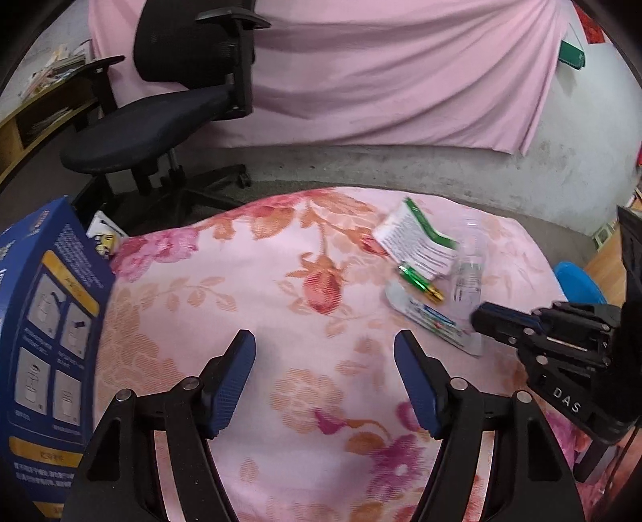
Of pixel (x=419, y=213) and the flat white-and-blue sachet located at (x=433, y=321), the more remote from the camera is pixel (x=419, y=213).
Of the white-and-green packet located at (x=417, y=241) and the pink floral cloth located at (x=241, y=289), the more remote from the camera is the white-and-green packet.
Of the black office chair located at (x=161, y=121) and pixel (x=281, y=178), the more remote from the camera is pixel (x=281, y=178).
Of pixel (x=248, y=279) and pixel (x=210, y=129), the more remote from the camera is pixel (x=210, y=129).
Of pixel (x=395, y=100) and pixel (x=516, y=274), the more remote from the camera is pixel (x=395, y=100).
In camera coordinates, pixel (x=509, y=142) has a depth of 76 centimeters.
Straight-line distance, the flat white-and-blue sachet located at (x=433, y=321) to the white-and-green packet located at (x=417, y=241): 7 centimeters.
